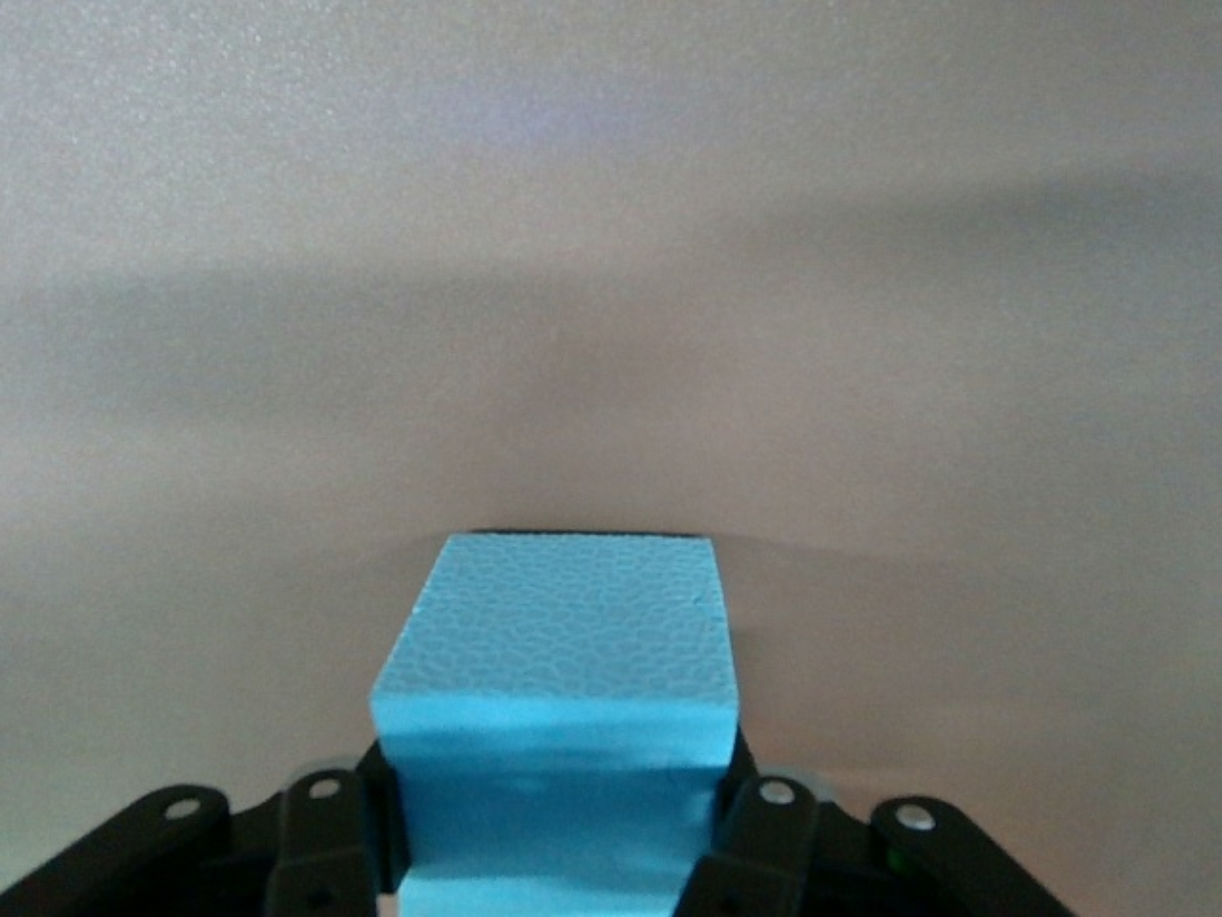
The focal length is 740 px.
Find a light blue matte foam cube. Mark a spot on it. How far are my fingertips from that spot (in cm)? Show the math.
Where the fingertips would meet: at (570, 746), depth ~ 16.4 cm
Light blue matte foam cube: at (554, 702), depth ~ 11.2 cm
Ahead = object depth - fingertip depth = 11.2 - 16.4 = -5.2 cm
Right of the fingertips ~ 0.1 cm
Down from the fingertips ~ -2.7 cm
Straight-line distance = sqrt(ahead**2 + right**2 + down**2) = sqrt((-5.2)**2 + 0.1**2 + (-2.7)**2) = 5.9 cm
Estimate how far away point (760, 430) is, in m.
0.157
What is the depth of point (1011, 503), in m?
0.161
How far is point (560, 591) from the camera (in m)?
0.141
